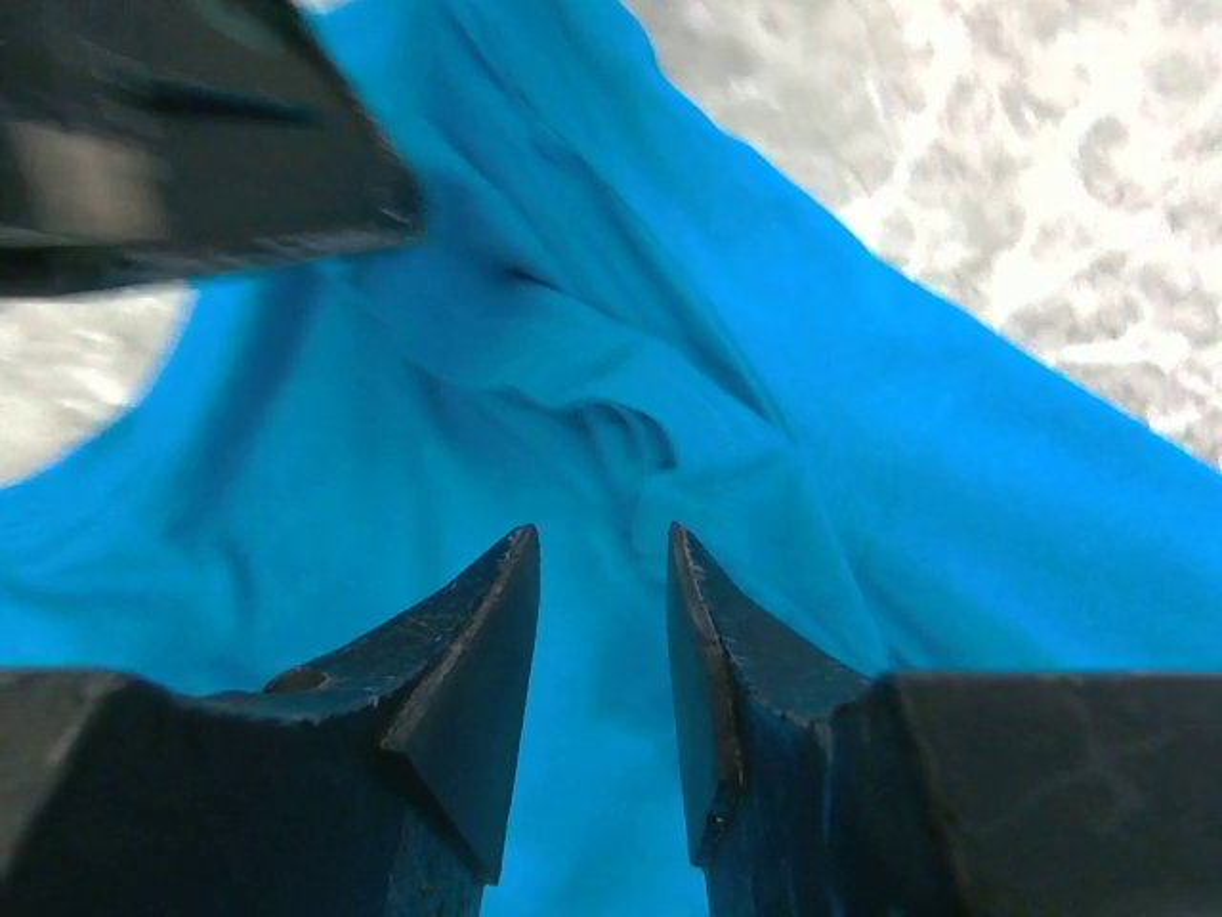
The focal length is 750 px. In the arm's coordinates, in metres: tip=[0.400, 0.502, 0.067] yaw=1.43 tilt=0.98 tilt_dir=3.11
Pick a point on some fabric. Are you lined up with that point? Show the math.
Fabric: pixel (631, 335)
Where the gripper would land if lowered straight down: (629, 544)
Error right in the picture: about 0.002 m
Error up in the picture: about 0.049 m
Picture right, in the arm's axes = (cos(yaw), sin(yaw)) = (cos(1.43), sin(1.43)) = (0.140, 0.990)
Picture up, in the arm's axes = (-sin(yaw), cos(yaw)) = (-0.990, 0.140)
Move = error right * picture right + error up * picture up = 0.002 * (0.140, 0.990) + 0.049 * (-0.990, 0.140) = (-0.048, 0.009) m
New position = tip + move = (0.400, 0.502) + (-0.048, 0.009) = (0.352, 0.511) m
Length of the move = sqrt((-0.048)^2 + 0.009^2) = 0.049 m
Lined up (within 0.02 m)? 0.049 >= 0.02, so no
